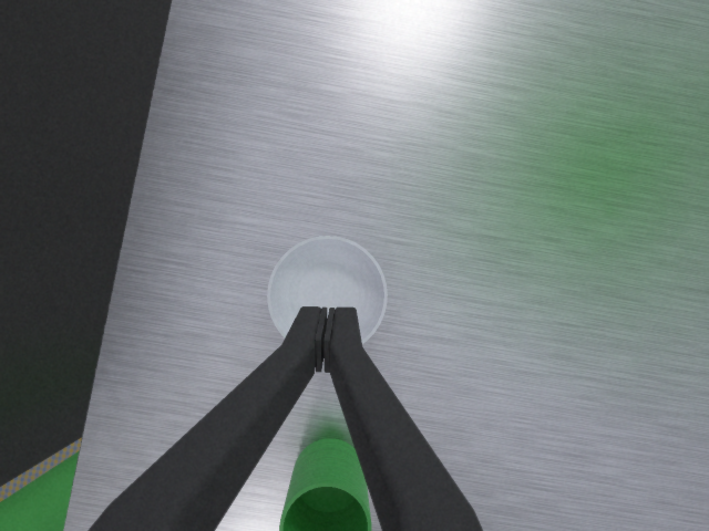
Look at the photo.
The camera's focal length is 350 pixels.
Prompt: Camera-to-spot at x=589, y=402 range? (Unit: mm)
Response: 357 mm

Prompt: Where along the depth axis is the bowl at x=328, y=282, counting from the camera? (Unit: mm)
Response: 349 mm

Prompt: How far from the camera would you say the spot at x=674, y=261 is? (Unit: mm)
Response: 367 mm

Prompt: The mug at x=327, y=502 — depth? (Unit: mm)
Response: 340 mm

Prompt: Measure the mug at x=327, y=502 to the bowl at x=328, y=282, straight line. (Unit: mm)
Response: 216 mm

Prompt: Compare the depth of the spot at x=82, y=416 and the spot at x=109, y=330. Which is farther?
Response: the spot at x=82, y=416

